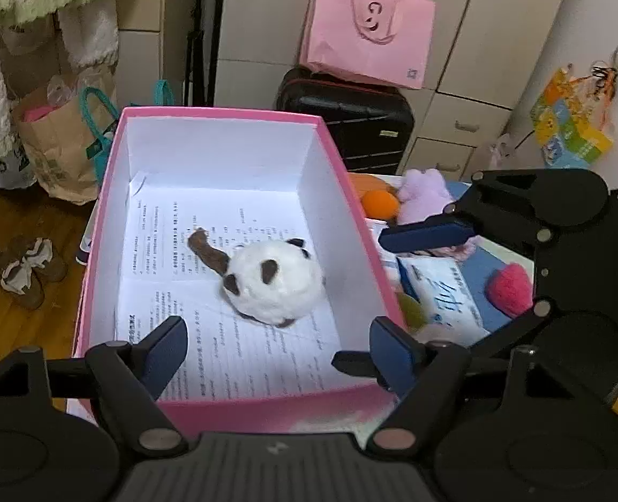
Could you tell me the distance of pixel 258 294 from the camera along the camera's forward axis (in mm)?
310

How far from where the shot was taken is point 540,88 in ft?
3.581

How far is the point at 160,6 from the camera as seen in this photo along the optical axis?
0.937 m

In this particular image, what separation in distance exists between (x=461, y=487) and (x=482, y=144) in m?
1.482

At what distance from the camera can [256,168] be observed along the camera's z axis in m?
0.433

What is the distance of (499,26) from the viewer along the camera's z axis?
0.979m

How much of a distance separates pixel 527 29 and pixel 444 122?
0.444m

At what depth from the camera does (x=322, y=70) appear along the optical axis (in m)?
0.947

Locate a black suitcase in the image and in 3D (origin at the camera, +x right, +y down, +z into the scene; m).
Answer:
(345, 114), at (0.094, -0.334, 0.946)

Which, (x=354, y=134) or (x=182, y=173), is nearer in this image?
(x=182, y=173)

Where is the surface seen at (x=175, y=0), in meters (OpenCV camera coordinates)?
(-0.386, -0.750, 0.981)

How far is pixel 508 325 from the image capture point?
0.470 feet

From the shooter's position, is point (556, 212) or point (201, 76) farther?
point (201, 76)

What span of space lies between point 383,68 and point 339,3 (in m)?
0.197

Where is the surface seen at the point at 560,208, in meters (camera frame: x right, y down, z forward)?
(0.119, -0.018, 0.161)

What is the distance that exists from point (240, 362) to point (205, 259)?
0.348 feet

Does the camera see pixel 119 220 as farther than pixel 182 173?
No

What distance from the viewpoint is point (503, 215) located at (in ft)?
0.596
